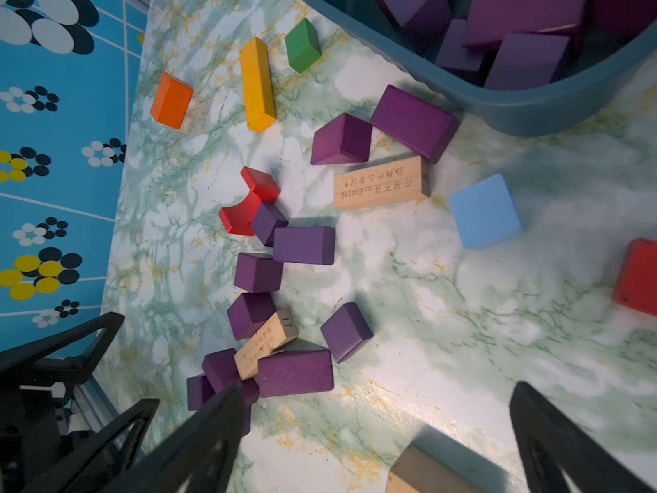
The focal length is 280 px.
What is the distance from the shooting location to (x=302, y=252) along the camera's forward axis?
0.764 ft

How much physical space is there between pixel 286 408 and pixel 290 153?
21.8 centimetres

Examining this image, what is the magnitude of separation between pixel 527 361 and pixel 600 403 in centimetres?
3.4

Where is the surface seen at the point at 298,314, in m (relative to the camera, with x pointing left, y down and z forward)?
(0.024, 0.056, 0.252)

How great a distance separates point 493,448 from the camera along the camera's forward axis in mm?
147

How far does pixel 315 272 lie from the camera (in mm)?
242

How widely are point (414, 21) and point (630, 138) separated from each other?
138mm

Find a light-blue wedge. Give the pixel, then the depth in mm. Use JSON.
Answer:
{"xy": [485, 210], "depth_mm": 131}

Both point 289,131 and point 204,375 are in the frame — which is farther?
point 204,375

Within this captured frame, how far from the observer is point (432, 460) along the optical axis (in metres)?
0.168

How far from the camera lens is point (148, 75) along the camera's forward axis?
515mm

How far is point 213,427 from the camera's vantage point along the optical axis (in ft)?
0.272

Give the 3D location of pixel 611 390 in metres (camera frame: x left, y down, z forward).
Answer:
(-0.138, 0.066, 0.116)

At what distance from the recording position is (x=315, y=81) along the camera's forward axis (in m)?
0.257

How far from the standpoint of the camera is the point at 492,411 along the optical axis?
0.149 meters

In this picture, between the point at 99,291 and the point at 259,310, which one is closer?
the point at 259,310

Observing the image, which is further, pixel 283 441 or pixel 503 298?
pixel 283 441

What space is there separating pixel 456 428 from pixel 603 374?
0.084 m
